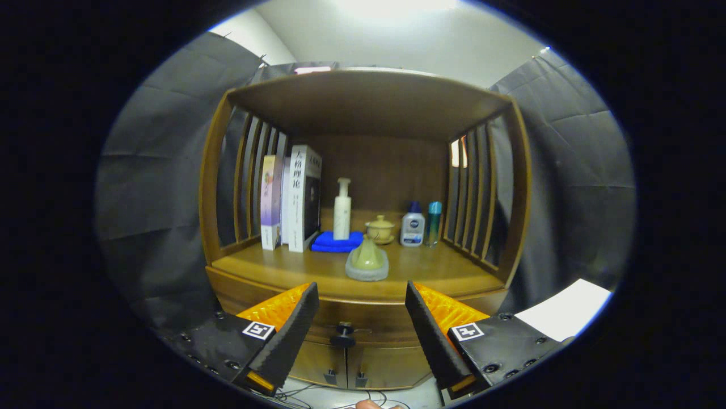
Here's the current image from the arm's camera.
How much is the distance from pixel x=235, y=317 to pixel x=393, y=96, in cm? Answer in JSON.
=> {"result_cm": 39.1}
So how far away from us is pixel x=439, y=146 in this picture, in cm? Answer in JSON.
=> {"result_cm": 53.3}
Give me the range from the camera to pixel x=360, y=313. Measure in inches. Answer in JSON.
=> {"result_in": 8.4}
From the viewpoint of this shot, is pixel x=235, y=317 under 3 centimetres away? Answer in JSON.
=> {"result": false}
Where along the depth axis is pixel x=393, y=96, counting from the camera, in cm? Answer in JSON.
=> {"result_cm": 27.6}
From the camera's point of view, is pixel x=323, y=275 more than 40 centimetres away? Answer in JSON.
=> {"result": false}
